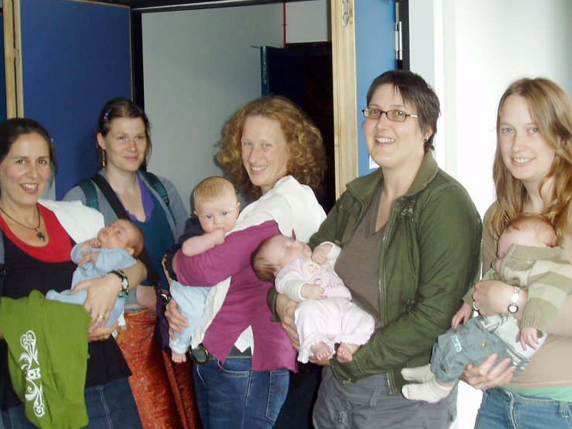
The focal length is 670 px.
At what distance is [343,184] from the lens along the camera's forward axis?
2879 millimetres

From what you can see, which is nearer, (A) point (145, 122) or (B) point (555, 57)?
(A) point (145, 122)

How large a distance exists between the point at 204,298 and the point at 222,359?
0.23 meters

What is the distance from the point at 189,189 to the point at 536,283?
389 cm

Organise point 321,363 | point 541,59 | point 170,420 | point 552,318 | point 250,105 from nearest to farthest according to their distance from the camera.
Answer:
point 552,318
point 321,363
point 250,105
point 170,420
point 541,59

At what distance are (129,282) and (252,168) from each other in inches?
25.2

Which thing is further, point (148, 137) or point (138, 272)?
point (148, 137)

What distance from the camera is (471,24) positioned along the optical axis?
11.9 ft

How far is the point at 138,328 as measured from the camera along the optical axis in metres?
2.82

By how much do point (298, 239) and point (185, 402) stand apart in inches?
47.9

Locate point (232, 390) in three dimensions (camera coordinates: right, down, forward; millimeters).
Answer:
(-174, 569, 2174)

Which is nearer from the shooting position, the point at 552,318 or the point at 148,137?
the point at 552,318

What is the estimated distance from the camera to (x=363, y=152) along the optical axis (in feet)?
9.89

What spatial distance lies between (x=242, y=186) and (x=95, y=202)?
691 millimetres

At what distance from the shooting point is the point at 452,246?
1728 millimetres

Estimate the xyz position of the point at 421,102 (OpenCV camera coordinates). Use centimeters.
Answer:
(38, -32, 189)

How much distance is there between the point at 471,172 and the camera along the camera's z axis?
3.64m

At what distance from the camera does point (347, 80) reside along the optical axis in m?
2.81

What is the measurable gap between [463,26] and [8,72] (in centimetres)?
225

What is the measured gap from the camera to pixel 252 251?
2149 mm

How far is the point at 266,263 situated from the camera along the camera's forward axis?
2.09 m

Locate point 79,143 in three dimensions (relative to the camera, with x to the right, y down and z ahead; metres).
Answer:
(-1.06, -0.36, 3.44)

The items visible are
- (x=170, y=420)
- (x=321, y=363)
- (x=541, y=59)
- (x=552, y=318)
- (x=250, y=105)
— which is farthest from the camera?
(x=541, y=59)
